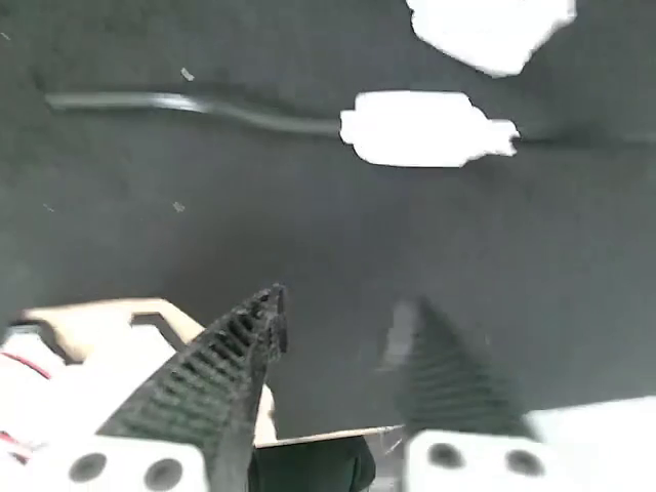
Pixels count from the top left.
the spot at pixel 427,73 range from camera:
8.7 in
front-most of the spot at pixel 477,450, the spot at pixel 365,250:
the spot at pixel 477,450
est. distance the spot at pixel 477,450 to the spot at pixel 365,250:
6.6 in
